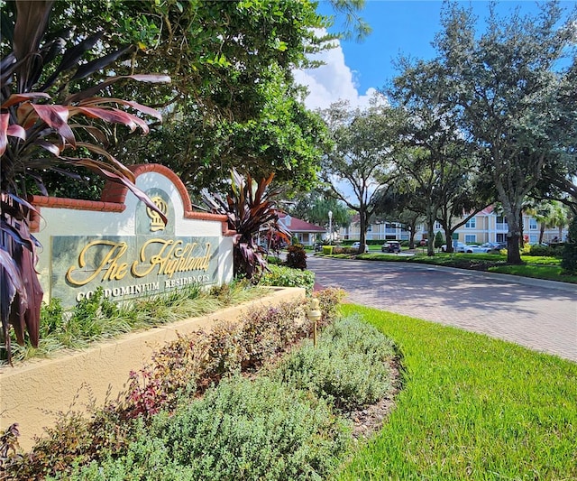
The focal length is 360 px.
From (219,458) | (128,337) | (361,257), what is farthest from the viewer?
(361,257)

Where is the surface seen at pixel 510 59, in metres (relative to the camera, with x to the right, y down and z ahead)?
(9.22, -7.51, 14.77)

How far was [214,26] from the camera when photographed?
14.0 feet

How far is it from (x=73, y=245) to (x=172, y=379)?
1711 mm

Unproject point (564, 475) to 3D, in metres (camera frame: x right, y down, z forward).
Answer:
(1.99, 1.68, 2.56)

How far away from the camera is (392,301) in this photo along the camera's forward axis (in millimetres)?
10531

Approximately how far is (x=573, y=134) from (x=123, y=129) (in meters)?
16.1

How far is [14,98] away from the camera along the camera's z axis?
93.7 inches

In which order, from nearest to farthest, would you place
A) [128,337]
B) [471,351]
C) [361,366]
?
[128,337] < [361,366] < [471,351]

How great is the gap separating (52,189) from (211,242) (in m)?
2.34

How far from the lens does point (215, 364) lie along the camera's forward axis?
3803 mm

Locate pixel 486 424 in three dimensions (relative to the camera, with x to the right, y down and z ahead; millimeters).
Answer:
(1768, 1644, 3184)

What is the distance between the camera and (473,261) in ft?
65.3

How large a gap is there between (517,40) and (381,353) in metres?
16.1

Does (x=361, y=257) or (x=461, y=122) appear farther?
(x=361, y=257)

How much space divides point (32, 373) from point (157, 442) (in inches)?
42.3

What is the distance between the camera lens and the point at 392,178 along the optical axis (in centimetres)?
2695

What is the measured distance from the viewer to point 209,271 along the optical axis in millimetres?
5680

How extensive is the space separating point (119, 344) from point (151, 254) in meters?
1.45

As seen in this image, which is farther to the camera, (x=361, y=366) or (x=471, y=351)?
(x=471, y=351)

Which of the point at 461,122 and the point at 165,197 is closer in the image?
the point at 165,197

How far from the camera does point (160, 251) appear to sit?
466 cm

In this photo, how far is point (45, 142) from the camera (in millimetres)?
2875
